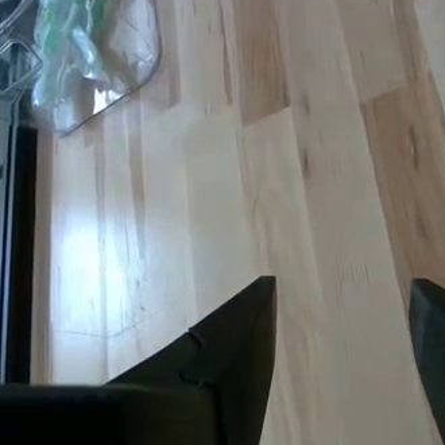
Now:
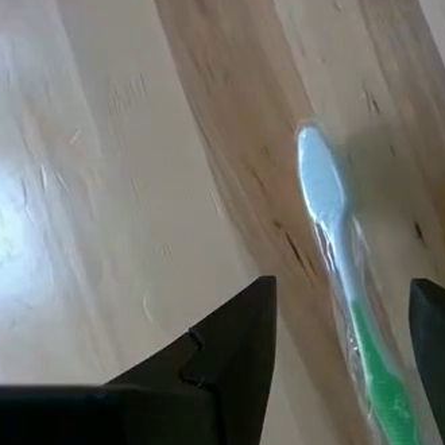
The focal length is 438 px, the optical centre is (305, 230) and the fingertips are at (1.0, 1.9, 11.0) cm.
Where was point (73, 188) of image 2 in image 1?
[297, 343]
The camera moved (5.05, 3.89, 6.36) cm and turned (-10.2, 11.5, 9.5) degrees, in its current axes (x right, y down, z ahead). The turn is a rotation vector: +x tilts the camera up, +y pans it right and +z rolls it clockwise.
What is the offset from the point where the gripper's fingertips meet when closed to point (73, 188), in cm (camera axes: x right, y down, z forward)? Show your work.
Same point in image 1: (297, 343)
Lens distortion: small
With the camera's turn undone = (297, 343) rotated by (10.2, -11.5, -9.5) degrees = (222, 271)
Disparity in x = 222 − 73 = 149 px
Pixels from centre = 222 − 305 = -83 px
Depth = (focal length × move right − pixels from centre × move ahead) / disparity = (438 × 5.05 − (-83) × 6.36) / 149 = (2211.9 − (-527.88)) / 149 = 2739.78 / 149 = 18.4 cm
Right of the camera = (x − centre x) × depth / focal length = (73 − 305) × 18.4 / 438 = -9.7 cm
Down from the camera = (y − centre y) × depth / focal length = (188 − 230) × 18.4 / 438 = -1.8 cm
From the fingertips = (right, down, depth) − fingertips = (-9.7, -1.8, 18.4) − (1.0, 1.9, 11.0) = (-10.7, -3.7, 7.4) cm
If I closed now, would that point be between the fingertips? no
